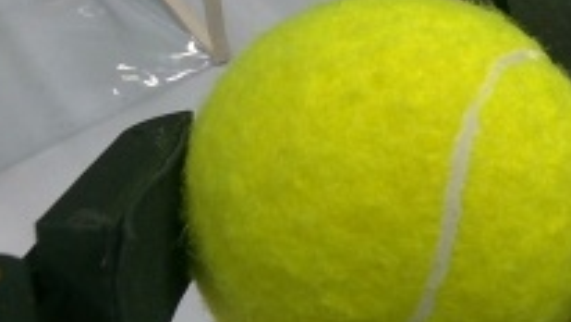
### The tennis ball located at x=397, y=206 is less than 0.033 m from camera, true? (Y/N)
N

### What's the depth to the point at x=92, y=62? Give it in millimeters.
379

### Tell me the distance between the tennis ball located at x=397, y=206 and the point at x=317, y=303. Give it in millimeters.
15

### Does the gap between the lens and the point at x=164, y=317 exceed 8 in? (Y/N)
N

